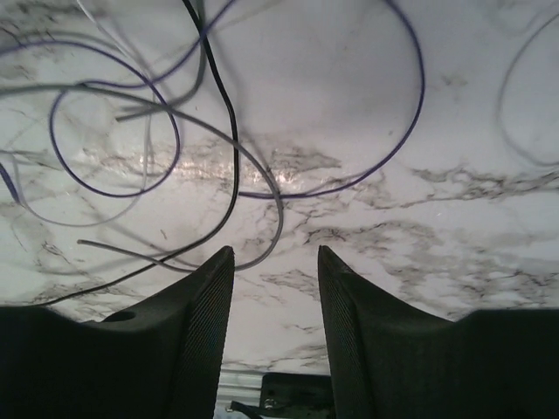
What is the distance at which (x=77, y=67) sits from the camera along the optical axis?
166mm

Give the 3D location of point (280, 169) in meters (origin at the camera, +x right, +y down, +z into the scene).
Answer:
(0.000, -0.023, 0.195)

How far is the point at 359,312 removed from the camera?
0.247ft

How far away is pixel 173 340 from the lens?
0.063m

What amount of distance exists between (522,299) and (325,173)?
0.607ft

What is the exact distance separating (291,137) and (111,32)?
98 millimetres

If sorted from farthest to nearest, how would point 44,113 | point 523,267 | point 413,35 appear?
point 523,267 → point 44,113 → point 413,35

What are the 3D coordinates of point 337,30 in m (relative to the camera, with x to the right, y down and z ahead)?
(0.025, -0.082, 0.153)

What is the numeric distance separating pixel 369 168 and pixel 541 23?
3.83 inches

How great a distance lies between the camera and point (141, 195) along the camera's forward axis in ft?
0.680

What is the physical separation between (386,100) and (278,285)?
0.473 feet

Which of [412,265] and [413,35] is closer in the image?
[413,35]

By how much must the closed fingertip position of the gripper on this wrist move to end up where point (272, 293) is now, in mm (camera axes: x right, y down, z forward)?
(-1, 43, 105)

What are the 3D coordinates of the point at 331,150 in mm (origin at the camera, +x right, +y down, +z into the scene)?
(27, -33, 187)

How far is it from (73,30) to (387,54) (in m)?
0.145

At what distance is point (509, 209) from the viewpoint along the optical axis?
0.674 feet

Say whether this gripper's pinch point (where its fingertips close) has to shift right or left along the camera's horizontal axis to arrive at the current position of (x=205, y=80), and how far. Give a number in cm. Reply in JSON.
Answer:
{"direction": "left", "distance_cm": 3.1}

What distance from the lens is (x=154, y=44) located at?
0.159 m

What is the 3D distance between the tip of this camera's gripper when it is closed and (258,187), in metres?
0.062

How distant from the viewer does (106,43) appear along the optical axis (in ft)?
0.521

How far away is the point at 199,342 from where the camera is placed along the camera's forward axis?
3.24 inches

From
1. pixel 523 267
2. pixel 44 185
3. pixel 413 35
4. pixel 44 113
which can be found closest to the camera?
pixel 413 35

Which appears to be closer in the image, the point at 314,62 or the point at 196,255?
the point at 314,62

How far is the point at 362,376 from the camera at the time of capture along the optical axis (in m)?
0.066

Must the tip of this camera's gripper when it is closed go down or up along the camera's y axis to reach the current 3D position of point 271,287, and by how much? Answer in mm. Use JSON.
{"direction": "down", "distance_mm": 38}

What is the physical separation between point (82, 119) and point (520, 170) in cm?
24.1

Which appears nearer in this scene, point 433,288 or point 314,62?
point 314,62
